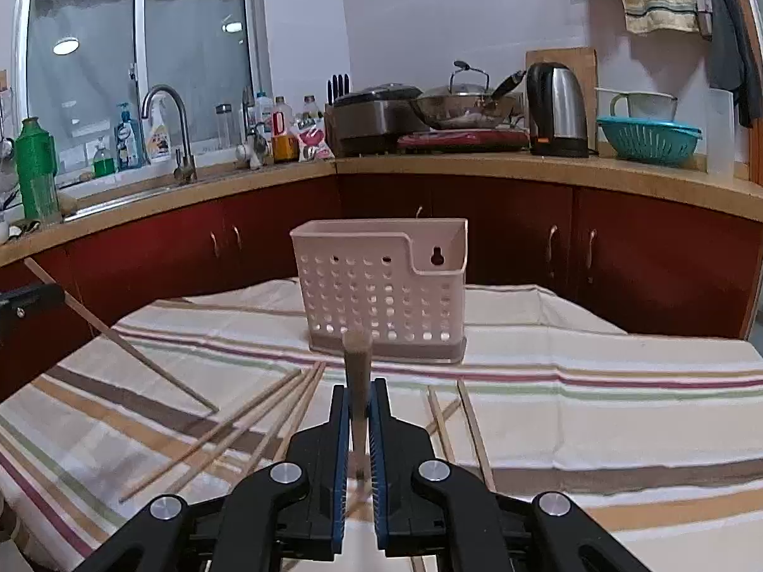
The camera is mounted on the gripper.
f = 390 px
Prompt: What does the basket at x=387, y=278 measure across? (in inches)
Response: 7.0 in

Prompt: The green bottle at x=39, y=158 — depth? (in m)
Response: 0.780 m

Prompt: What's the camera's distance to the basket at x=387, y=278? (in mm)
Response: 386 mm

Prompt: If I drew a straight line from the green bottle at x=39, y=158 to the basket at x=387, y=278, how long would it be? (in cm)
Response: 109.4 cm

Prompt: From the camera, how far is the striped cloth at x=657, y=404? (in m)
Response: 0.282 m

